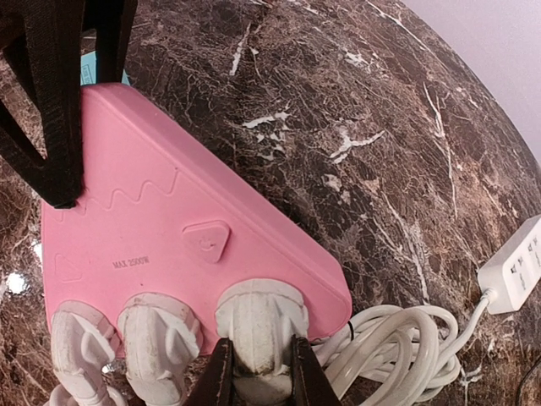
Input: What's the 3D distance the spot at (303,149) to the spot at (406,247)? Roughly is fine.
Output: roughly 11 cm
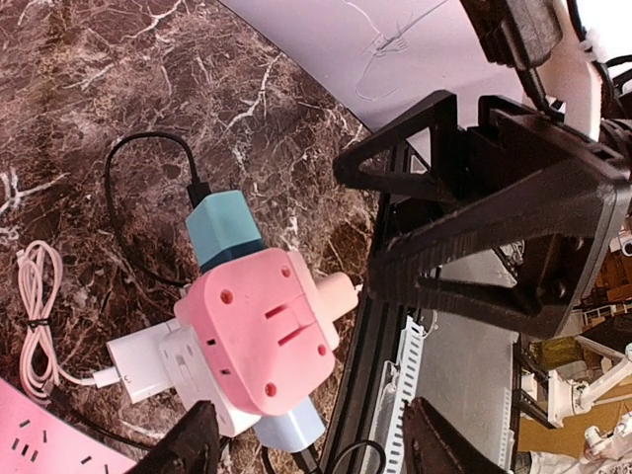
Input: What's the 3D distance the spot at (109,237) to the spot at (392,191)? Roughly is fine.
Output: roughly 20 cm
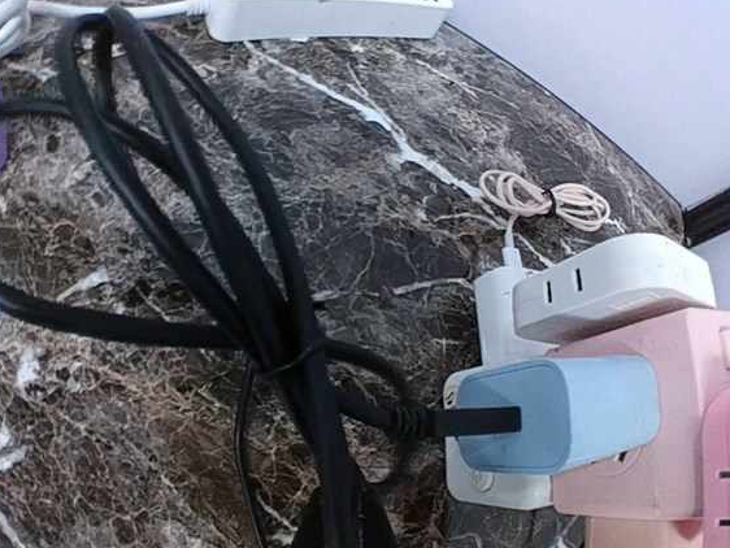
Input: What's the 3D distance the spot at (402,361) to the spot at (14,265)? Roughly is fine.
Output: roughly 17 cm
